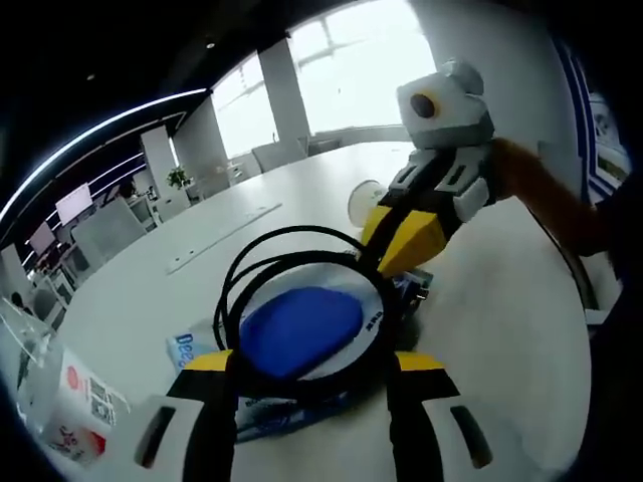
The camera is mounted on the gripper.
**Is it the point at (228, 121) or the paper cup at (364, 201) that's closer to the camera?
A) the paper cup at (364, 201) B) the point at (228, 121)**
A)

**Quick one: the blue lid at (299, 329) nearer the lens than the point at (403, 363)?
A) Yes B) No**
B)

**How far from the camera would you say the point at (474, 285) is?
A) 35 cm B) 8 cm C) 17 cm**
C)

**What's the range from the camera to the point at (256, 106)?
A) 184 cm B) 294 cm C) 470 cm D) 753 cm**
B)

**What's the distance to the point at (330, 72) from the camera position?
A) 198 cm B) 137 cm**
A)

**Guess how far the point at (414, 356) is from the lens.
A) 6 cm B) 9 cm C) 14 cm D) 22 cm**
B)

